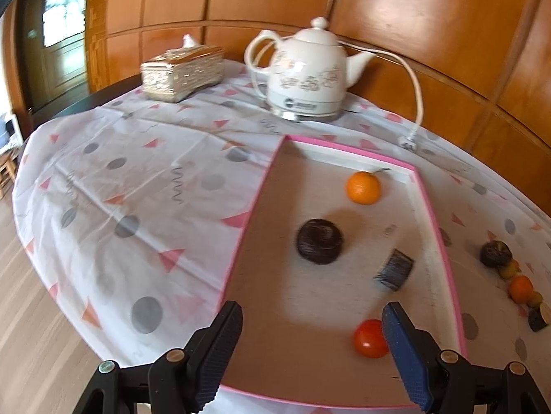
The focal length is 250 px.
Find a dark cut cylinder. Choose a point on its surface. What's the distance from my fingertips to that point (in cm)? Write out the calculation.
Where the fingertips would meet: at (310, 303), depth ≈ 13.1 cm
Dark cut cylinder: at (394, 271), depth ≈ 20.3 cm
Forward = object depth - fingertip depth = 20.3 - 13.1 = 7.2 cm
Right of the fingertips ≈ 7.0 cm
Down from the fingertips ≈ -0.7 cm
Straight-line distance = sqrt(forward^2 + right^2 + down^2) = sqrt(7.2^2 + 7.0^2 + (-0.7)^2) = 10.1 cm
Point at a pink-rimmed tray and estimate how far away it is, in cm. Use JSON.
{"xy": [348, 294], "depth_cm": 20.9}
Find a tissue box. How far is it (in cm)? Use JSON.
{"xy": [182, 72], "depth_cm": 38.1}
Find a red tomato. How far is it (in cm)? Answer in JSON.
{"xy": [370, 339], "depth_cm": 16.4}
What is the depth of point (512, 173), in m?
0.427
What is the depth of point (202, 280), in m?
0.192
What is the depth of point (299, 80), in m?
0.361
